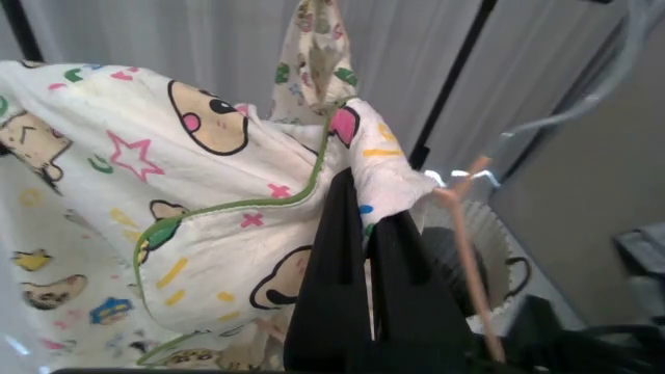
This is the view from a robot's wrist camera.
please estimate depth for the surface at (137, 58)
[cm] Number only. 111.3
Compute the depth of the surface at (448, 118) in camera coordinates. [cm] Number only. 163.8
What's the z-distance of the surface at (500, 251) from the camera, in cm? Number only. 107.1
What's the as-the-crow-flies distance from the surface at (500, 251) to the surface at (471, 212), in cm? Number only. 19.0
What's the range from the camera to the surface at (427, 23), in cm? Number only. 126.4
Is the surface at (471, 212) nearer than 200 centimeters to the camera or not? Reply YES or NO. YES
